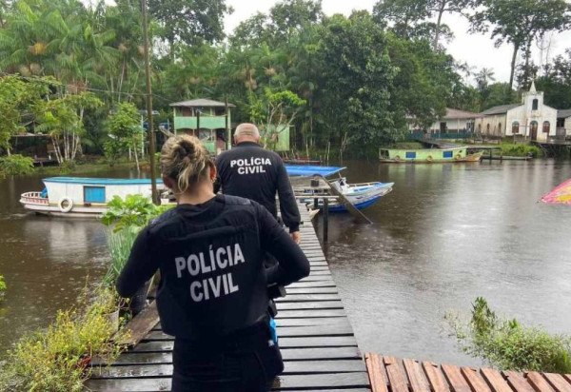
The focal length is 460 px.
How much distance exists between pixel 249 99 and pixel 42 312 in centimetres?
3293

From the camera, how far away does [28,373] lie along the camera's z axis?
11.9 ft

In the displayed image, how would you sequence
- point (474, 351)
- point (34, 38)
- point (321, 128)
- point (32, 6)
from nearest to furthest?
point (474, 351), point (34, 38), point (32, 6), point (321, 128)

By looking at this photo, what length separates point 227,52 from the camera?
43031 mm

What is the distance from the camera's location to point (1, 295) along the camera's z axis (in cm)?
937

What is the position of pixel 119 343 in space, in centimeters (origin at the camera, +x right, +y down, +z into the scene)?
(-146, 130, 409)

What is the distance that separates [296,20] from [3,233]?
43.0m

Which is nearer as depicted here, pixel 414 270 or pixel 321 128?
pixel 414 270

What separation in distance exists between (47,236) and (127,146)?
1615 cm

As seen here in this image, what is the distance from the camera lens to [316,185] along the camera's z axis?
53.3 ft

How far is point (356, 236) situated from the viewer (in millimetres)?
14734

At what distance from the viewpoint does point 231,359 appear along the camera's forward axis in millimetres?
1878

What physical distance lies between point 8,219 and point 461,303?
15764mm

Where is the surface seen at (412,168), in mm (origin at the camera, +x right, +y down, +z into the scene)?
(9525, -2033, 34812)

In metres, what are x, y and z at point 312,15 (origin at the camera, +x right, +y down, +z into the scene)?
(3.02, -20.10, 51.75)

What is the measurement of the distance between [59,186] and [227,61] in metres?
28.9

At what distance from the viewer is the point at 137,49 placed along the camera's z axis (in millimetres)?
34719

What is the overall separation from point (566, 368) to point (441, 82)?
44.3 m

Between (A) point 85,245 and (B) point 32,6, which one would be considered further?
(B) point 32,6

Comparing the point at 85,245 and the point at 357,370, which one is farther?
the point at 85,245

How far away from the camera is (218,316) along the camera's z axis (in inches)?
73.5

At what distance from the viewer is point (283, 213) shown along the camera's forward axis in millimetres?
3984

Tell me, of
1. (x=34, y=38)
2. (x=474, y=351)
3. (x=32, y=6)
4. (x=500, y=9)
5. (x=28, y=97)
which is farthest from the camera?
(x=500, y=9)
